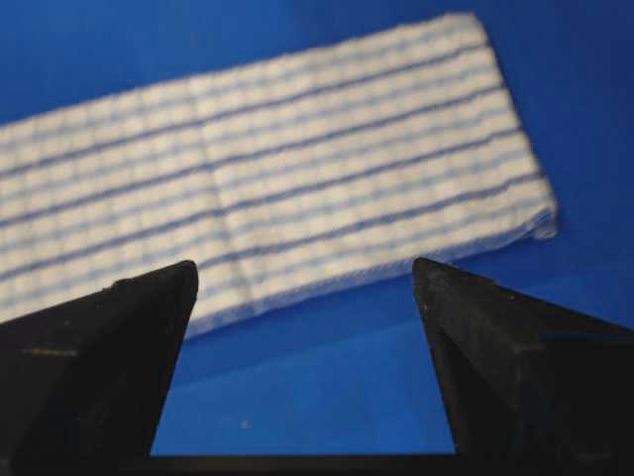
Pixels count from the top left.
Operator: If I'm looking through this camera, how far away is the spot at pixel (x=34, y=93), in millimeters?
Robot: That's 355 mm.
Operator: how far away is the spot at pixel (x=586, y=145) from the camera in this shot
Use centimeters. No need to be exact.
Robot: Around 34 cm.
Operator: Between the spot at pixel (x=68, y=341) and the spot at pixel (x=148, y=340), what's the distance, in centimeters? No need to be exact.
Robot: Roughly 3 cm in a straight line.
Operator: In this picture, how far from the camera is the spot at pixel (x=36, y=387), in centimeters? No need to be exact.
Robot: The depth is 8 cm.
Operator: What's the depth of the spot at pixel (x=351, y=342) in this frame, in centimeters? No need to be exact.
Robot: Approximately 30 cm.
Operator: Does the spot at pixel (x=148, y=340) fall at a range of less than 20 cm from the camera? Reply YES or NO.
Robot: YES
